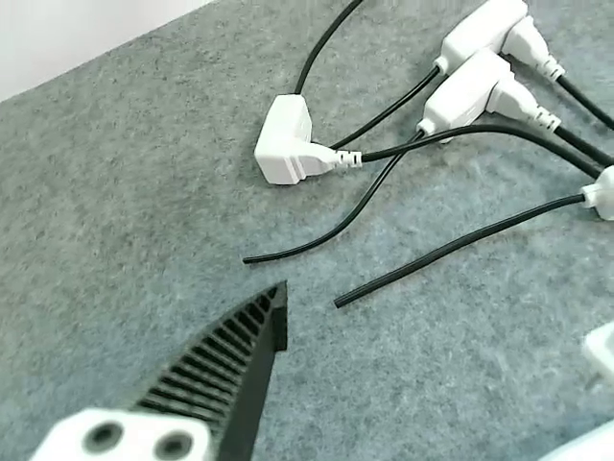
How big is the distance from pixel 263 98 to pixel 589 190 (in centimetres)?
20.3

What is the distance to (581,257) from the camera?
0.206m

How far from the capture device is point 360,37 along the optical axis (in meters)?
0.303

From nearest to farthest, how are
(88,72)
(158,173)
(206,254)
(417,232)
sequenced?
(417,232) < (206,254) < (158,173) < (88,72)

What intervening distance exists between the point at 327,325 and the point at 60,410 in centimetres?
15.4

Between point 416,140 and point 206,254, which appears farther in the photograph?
point 206,254

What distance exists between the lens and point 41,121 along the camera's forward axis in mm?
348

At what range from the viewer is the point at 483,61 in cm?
23.4

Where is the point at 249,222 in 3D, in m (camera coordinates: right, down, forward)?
(-0.034, -0.005, 0.259)

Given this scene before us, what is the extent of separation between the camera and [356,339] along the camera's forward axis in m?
0.215

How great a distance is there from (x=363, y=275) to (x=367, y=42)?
0.554 feet

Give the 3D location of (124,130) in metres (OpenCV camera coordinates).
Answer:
(-0.134, -0.074, 0.320)

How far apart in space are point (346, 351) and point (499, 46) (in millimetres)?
196

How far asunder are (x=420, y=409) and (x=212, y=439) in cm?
14.5

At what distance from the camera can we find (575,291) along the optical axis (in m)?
0.200

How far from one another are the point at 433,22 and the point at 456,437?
0.831 feet

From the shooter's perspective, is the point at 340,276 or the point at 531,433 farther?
the point at 340,276

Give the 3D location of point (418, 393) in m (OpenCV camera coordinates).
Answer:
(0.051, 0.074, 0.198)

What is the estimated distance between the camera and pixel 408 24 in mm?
298

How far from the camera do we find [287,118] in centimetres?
24.5

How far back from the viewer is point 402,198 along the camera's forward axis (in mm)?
242

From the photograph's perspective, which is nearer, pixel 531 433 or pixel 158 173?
pixel 531 433

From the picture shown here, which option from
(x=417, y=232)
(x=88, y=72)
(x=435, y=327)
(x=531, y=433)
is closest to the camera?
(x=531, y=433)
